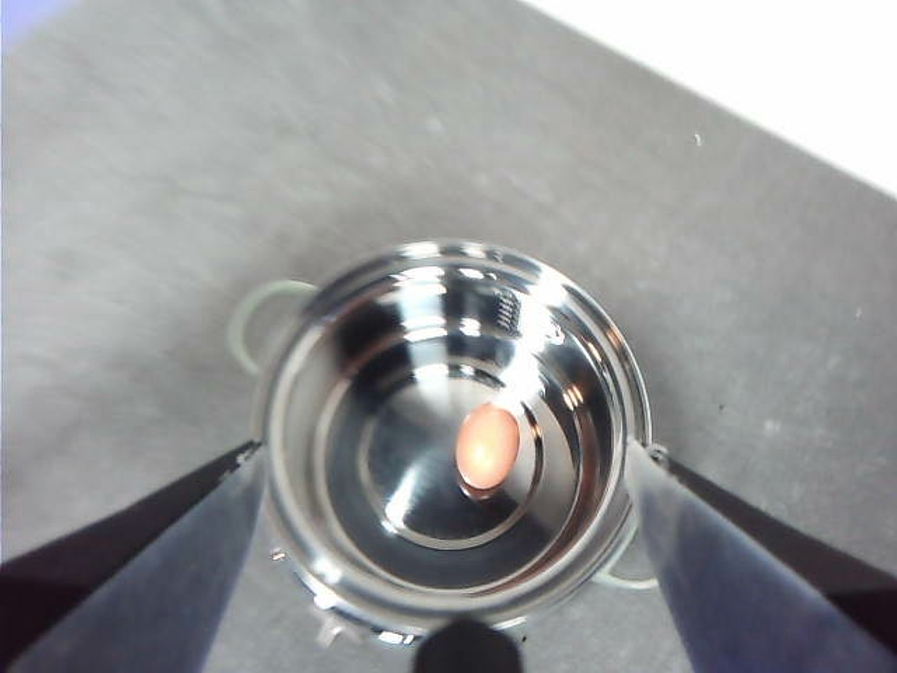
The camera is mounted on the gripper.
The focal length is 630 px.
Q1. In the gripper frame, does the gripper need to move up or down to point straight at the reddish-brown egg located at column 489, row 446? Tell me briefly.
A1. Shift down.

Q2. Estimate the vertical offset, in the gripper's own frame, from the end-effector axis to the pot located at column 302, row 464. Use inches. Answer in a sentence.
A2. The vertical component of the pot located at column 302, row 464's offset from the gripper axis, in the wrist image, is 5.5 inches down.

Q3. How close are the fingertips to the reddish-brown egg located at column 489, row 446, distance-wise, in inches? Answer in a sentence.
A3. The reddish-brown egg located at column 489, row 446 lies roughly 10.8 inches from the fingertips.

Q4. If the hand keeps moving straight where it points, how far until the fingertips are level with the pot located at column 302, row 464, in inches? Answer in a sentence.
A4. In the pointing direction, the distance still to close between the jaws and the pot located at column 302, row 464 is 8.3 inches.

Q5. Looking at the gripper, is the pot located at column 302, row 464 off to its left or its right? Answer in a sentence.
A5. The side of the gripper that the pot located at column 302, row 464 is on is the left.

